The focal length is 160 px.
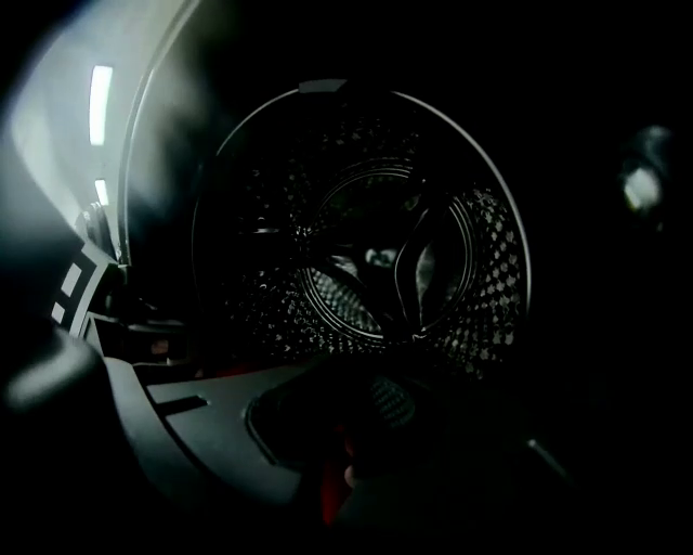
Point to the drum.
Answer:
(368, 249)

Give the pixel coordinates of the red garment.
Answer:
[330,482]

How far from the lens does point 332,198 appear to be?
48.3 cm
